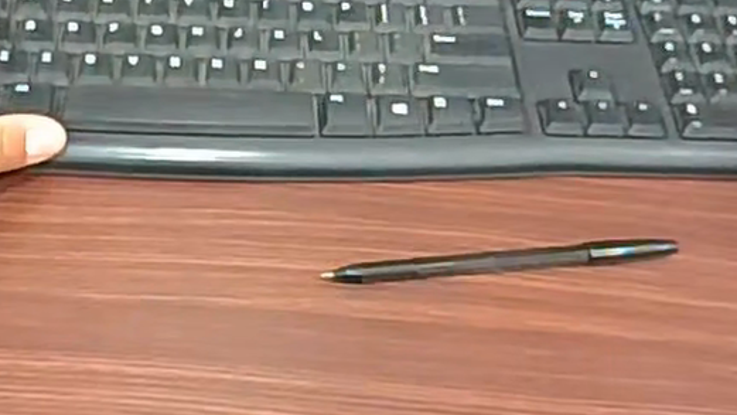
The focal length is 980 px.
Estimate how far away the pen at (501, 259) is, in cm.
40.7
